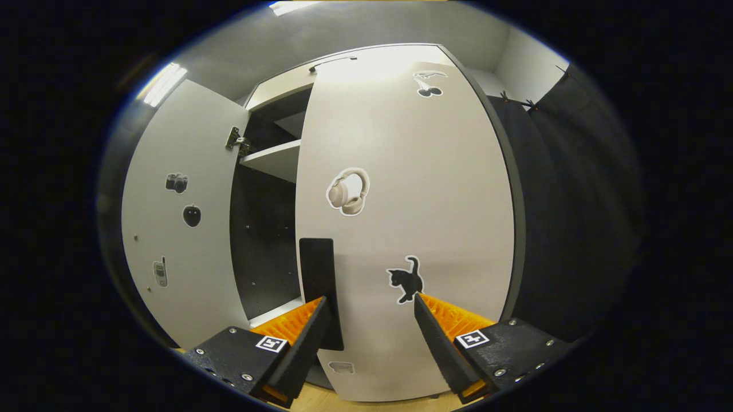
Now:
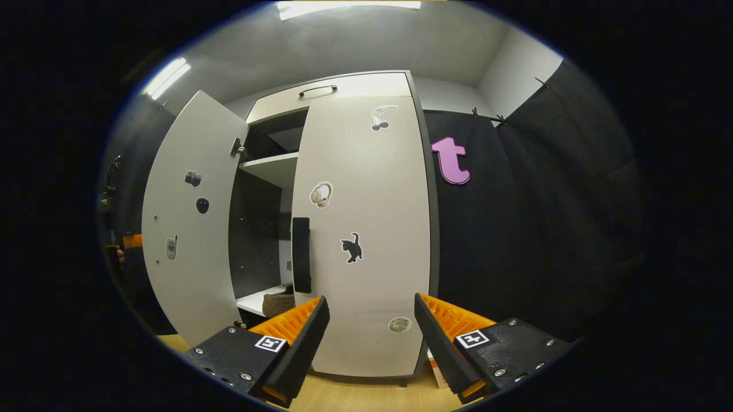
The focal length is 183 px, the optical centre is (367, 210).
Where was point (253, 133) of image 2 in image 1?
[256, 121]
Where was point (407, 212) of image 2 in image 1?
[487, 219]
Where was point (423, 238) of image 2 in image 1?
[506, 258]
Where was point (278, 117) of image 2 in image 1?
[284, 98]
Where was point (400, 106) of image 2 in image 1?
[447, 73]
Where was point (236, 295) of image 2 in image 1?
[248, 315]
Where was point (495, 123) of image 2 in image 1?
[526, 108]
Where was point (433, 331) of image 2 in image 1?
on the gripper
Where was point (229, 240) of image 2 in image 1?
[233, 253]
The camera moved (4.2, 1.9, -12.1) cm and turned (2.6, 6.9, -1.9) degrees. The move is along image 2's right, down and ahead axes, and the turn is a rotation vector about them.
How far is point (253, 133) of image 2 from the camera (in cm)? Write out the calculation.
Same point in image 1: (256, 121)
Lens distortion: too large to triangulate
Depth ~ 46.2 cm
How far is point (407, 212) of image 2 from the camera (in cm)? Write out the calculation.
Same point in image 1: (487, 219)
Lens distortion: too large to triangulate
Depth ~ 30.3 cm
